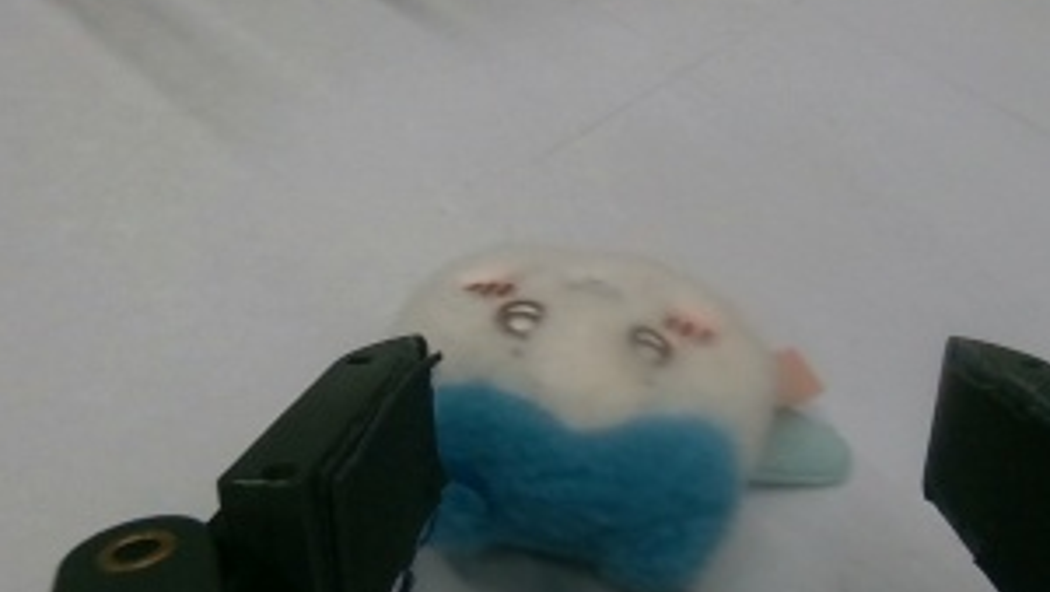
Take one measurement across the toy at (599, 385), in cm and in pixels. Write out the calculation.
Real span ≈ 5.3 cm
Edge pixels: (555, 555), (633, 257)
Apparent span = √((633 - 555)² + (555 - 257)²) = 308 px
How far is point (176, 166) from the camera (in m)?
0.170
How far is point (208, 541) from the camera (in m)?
0.065
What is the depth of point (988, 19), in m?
0.281
